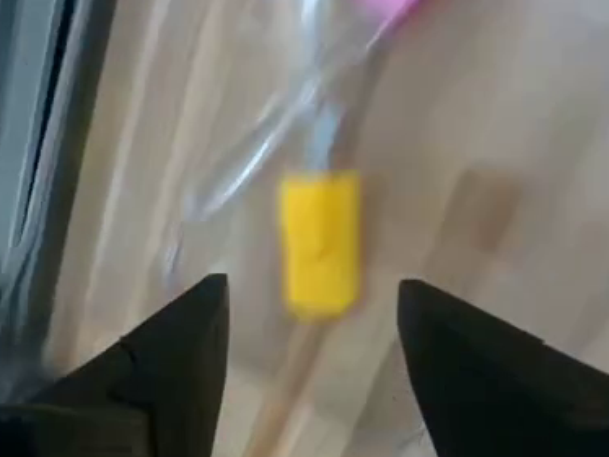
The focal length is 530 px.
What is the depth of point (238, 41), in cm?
22.7
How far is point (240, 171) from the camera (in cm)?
23.7
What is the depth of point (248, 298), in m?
0.244
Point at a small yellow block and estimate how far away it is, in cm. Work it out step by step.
Pixel: (318, 195)
Edge pixels: (319, 174), (319, 317)
Apparent span = 317 - 174 = 143 px
Real span ≈ 6.0 cm
Depth = focal length × real span / apparent span = 530 × 6.0 / 143 = 22.2 cm
